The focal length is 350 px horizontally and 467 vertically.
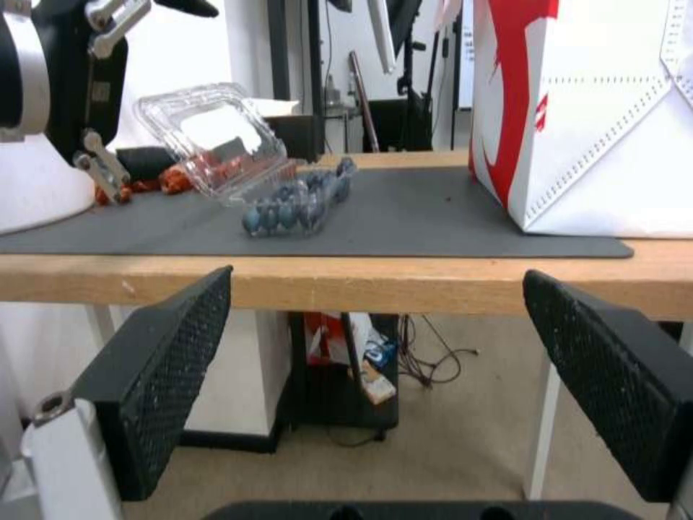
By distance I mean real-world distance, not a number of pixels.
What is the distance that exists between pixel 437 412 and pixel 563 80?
116.1 centimetres

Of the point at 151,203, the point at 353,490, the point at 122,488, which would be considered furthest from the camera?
the point at 353,490

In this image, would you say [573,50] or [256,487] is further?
[256,487]

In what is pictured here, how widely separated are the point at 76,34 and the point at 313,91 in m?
1.266

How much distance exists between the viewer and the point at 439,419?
1.268m

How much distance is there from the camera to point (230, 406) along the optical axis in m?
1.169

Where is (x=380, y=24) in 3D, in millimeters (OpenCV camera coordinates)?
(118, -657, 1275)

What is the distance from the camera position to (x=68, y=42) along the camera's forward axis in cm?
24.4

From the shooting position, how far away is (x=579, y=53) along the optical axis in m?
0.264

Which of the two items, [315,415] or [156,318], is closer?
[156,318]

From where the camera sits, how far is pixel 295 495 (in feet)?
3.442

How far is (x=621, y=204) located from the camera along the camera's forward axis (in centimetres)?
28.4

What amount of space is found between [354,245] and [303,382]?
107.4 cm

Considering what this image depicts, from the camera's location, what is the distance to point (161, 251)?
0.987ft

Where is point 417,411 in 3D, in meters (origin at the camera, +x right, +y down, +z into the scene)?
(0.260, 0.413, 1.304)

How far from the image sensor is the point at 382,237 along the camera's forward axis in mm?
309

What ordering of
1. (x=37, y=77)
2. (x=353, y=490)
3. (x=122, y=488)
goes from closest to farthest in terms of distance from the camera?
(x=122, y=488), (x=37, y=77), (x=353, y=490)

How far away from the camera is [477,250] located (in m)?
0.278

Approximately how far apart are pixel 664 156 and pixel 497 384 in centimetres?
126.9

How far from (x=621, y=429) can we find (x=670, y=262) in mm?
239

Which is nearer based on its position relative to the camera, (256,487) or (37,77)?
(37,77)

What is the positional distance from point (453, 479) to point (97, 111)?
1.116 m

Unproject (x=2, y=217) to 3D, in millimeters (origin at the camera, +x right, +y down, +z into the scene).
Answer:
(-371, -38, 373)
